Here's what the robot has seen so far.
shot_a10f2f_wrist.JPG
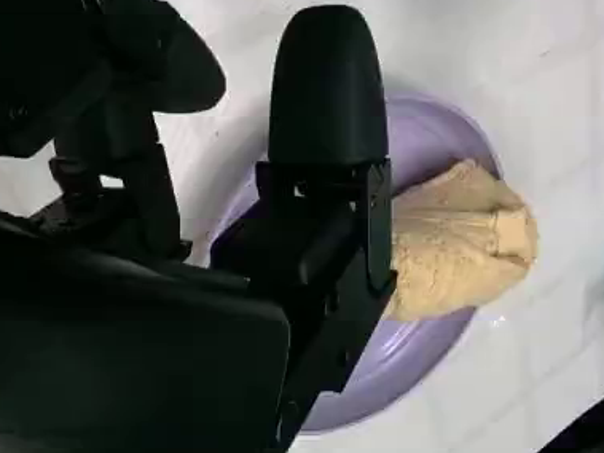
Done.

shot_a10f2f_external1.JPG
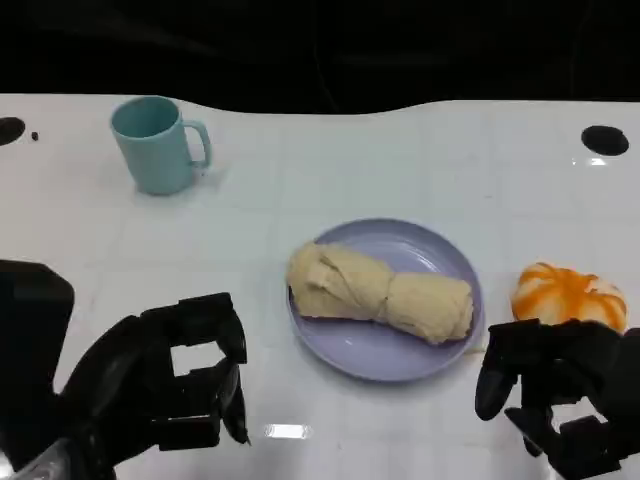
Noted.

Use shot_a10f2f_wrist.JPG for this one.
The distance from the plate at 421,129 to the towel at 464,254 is 2.9 inches.
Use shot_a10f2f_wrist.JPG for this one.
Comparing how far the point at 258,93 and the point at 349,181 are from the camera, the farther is the point at 258,93.
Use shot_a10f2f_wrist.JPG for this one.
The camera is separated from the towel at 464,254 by 13.4 inches.
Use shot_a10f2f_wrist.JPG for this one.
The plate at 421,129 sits 14.0 inches from the camera.
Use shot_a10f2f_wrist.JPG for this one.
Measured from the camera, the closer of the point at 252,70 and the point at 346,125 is the point at 346,125.
